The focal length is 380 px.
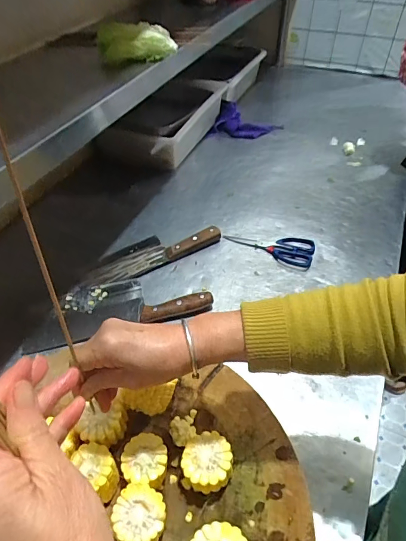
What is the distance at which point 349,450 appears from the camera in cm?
49.5

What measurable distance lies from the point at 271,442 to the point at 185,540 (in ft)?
0.428

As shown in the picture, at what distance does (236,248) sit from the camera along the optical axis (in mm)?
767

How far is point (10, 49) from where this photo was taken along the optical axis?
76.0 centimetres

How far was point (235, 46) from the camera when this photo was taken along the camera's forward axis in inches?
49.86

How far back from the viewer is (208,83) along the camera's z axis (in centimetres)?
109.7

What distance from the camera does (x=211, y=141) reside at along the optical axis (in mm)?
1030

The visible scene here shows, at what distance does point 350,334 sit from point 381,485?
0.374 meters

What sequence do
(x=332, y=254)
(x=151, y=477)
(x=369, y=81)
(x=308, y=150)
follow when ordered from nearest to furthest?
1. (x=151, y=477)
2. (x=332, y=254)
3. (x=308, y=150)
4. (x=369, y=81)

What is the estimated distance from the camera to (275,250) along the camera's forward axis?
0.753 meters

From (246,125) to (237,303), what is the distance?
0.643 meters

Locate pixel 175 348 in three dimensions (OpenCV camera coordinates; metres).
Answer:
(-0.025, 0.071, 0.340)

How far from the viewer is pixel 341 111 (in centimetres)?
121.9

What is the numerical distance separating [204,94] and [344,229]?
621 mm

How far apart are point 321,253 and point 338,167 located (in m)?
0.339

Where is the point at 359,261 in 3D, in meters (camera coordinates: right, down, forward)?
(0.308, -0.018, 0.739)

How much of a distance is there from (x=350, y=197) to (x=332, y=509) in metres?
0.645

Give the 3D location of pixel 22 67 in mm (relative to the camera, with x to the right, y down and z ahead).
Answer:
(-378, -425, 786)

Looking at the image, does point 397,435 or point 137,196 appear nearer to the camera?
point 397,435

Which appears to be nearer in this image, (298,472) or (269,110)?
(298,472)

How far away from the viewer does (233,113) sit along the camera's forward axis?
110.5 cm

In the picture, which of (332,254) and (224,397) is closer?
(224,397)

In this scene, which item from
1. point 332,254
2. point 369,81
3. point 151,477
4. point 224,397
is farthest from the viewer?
point 369,81
